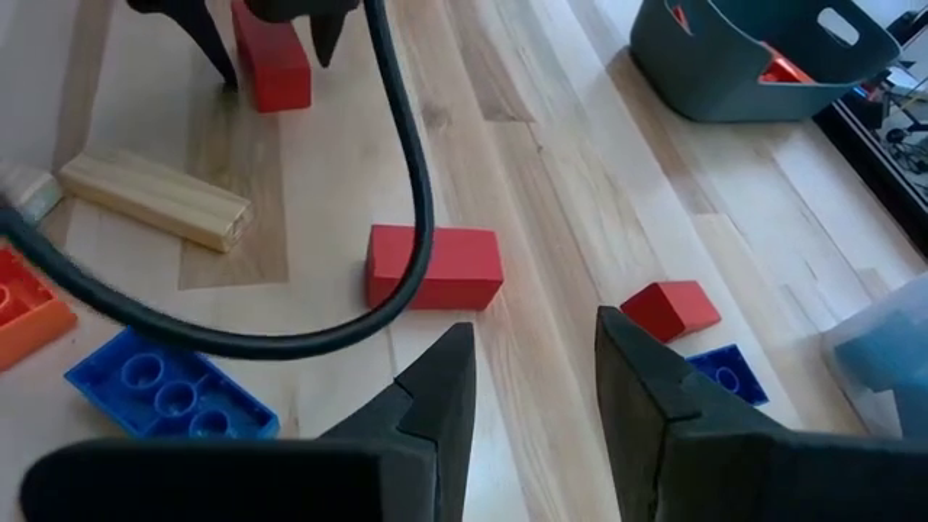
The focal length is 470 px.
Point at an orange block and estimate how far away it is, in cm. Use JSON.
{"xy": [26, 311], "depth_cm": 16.9}
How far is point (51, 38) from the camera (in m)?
0.257
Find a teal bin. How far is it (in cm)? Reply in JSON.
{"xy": [754, 65], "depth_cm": 33.4}
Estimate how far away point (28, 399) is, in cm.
16.8
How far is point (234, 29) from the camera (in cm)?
29.7
